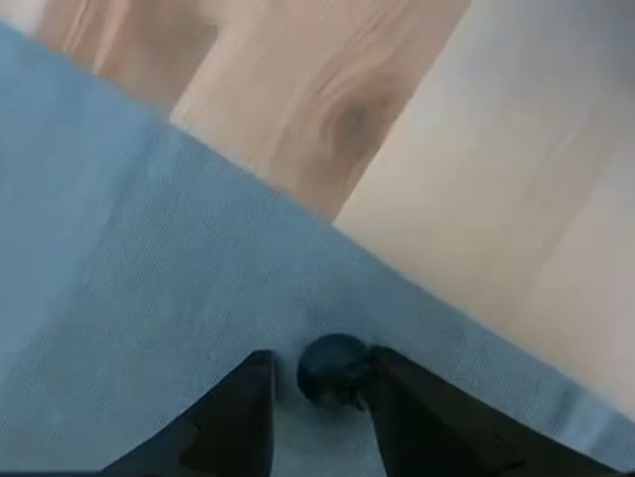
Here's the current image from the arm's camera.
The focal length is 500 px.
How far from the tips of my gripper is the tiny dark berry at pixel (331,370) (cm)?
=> 1.2 centimeters.
